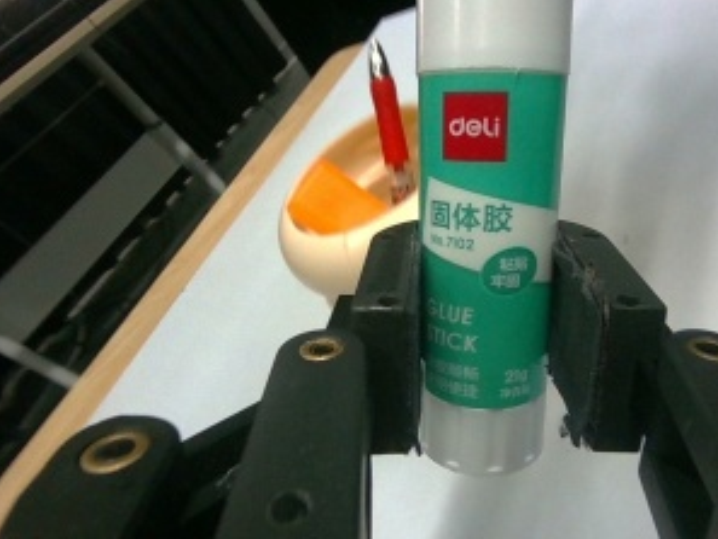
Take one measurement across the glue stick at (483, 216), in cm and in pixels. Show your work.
Actual size ≈ 2.1 cm
Endpoints: (421, 216), (554, 216)
Size in pixels = 554 - 421 = 133 px
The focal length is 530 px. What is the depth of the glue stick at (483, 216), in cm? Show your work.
Depth = focal length × actual size / size in pixels = 530 × 2.1 / 133 = 8.4 cm
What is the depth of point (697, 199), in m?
0.257
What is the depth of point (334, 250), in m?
0.194
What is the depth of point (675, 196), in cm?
26.4
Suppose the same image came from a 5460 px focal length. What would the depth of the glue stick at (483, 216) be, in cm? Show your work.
Depth = focal length × actual size / size in pixels = 5460 × 2.1 / 133 = 86.2 cm
